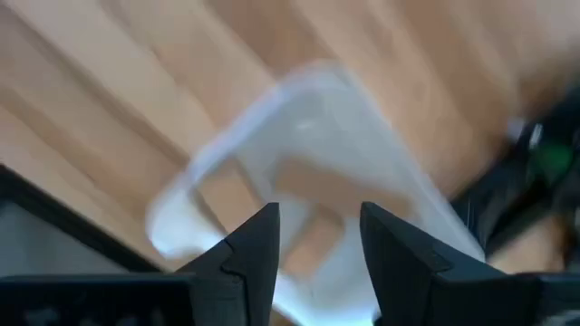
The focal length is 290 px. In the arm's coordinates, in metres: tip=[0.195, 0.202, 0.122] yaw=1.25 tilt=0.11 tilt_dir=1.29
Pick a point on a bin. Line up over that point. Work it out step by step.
Bin: at (363, 127)
Spot straight below the gripper: (290, 128)
Gap right in the image ≈ 0.062 m
Gap up in the image ≈ 0.000 m
Image right, in the arm's axes = (cos(yaw), sin(yaw)) = (cos(1.25), sin(1.25)) = (0.315, 0.949)
Image up, in the arm's axes = (-sin(yaw), cos(yaw)) = (-0.949, 0.315)
Move = gap right · image right + gap up · image up = 0.062 · (0.315, 0.949) + 0.000 · (-0.949, 0.315) = (0.020, 0.059) m
Target = tip + move = (0.195, 0.202) + (0.020, 0.059) = (0.215, 0.261) m
Distance to move = √(0.020² + 0.059²) = 0.062 m
Lined up before the move (within 0.02 m)? 0.062 ≥ 0.02, so no
